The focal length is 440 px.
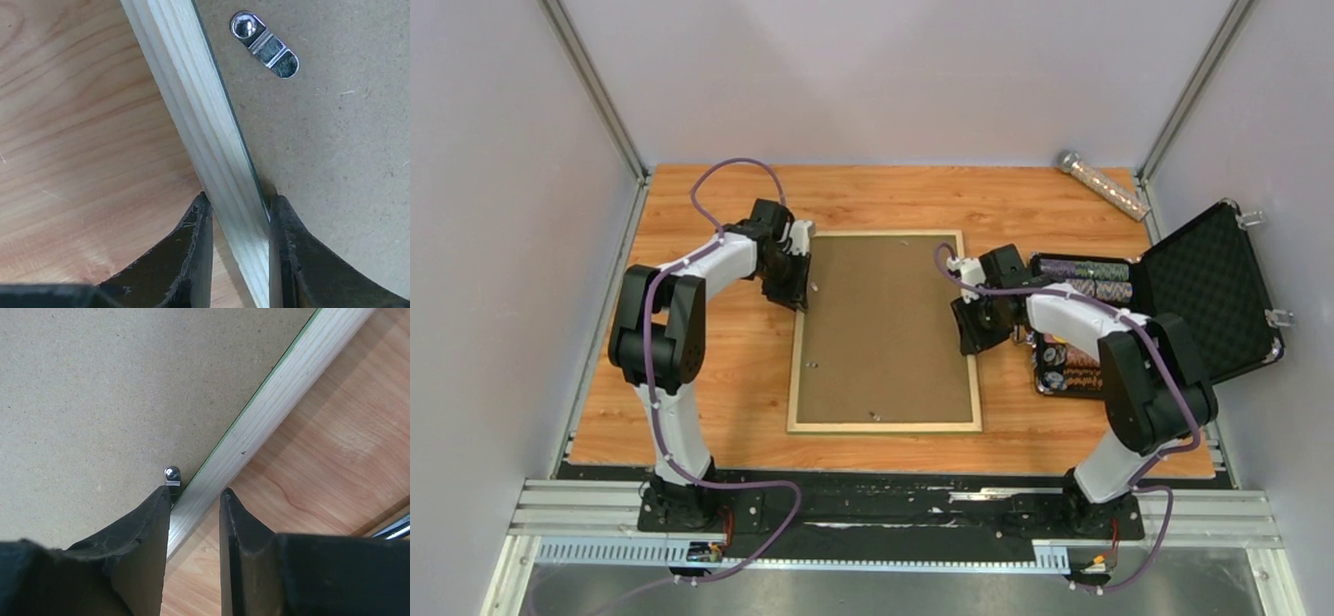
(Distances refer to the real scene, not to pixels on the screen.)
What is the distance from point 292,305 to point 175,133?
0.07 metres

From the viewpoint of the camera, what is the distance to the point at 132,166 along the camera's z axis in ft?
0.49

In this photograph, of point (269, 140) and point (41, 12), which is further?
point (269, 140)

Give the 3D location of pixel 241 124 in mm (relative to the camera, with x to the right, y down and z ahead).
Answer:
(12, -9, 140)

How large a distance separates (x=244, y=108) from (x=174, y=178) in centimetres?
3.6

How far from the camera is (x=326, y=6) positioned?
4.82 inches

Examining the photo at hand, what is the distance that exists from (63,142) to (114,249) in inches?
1.80

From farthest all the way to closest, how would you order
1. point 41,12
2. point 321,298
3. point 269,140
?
1. point 269,140
2. point 41,12
3. point 321,298

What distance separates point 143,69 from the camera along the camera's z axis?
5.22 inches

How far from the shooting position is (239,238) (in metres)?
0.15

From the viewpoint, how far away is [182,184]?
15.4 cm

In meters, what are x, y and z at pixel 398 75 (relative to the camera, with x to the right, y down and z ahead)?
(0.062, -0.025, 0.136)

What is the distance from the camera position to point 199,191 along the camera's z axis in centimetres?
15.7

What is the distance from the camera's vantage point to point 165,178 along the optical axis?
0.500 feet

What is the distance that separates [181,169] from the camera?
0.15 meters

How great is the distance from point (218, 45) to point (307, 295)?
0.08 metres

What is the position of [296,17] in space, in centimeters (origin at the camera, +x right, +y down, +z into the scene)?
(2.6, -3.9, 12.4)

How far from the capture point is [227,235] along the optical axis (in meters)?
0.15

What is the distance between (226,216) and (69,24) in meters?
0.07

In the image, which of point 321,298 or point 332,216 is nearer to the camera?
point 321,298

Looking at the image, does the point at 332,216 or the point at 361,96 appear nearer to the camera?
the point at 361,96

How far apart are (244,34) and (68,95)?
0.05 m

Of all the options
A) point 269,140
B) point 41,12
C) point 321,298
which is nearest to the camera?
point 321,298
